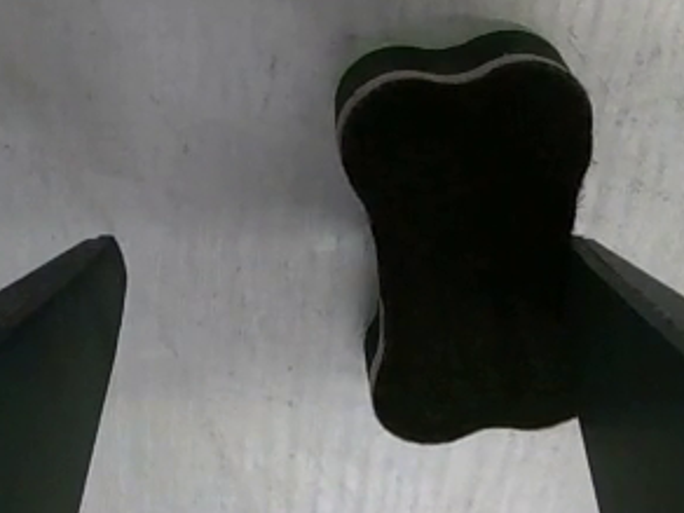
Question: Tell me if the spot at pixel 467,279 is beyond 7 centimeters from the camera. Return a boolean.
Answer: True

